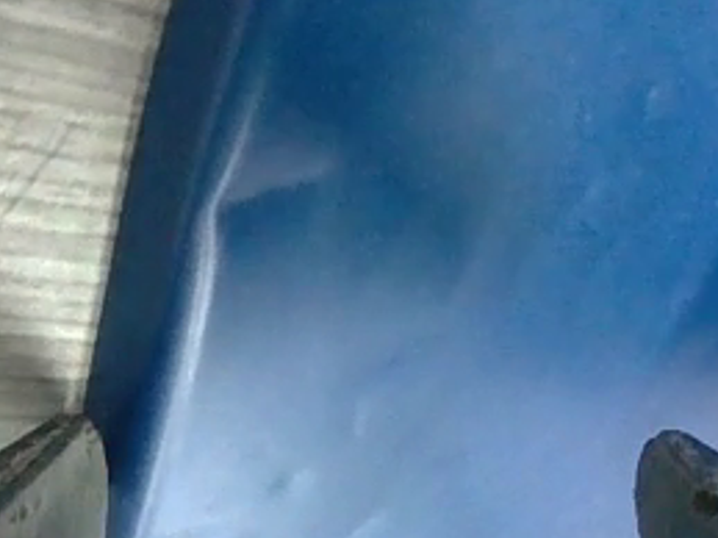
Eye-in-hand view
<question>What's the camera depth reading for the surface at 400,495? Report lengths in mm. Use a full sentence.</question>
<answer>Seen from the camera, the surface at 400,495 lies at a depth of 184 mm.</answer>
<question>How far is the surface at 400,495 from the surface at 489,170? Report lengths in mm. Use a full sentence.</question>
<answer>The surface at 400,495 and the surface at 489,170 sit about 59 mm from each other.</answer>
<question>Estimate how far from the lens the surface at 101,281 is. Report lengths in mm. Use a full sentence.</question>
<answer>The estimated depth of the surface at 101,281 from the camera is 140 mm.</answer>
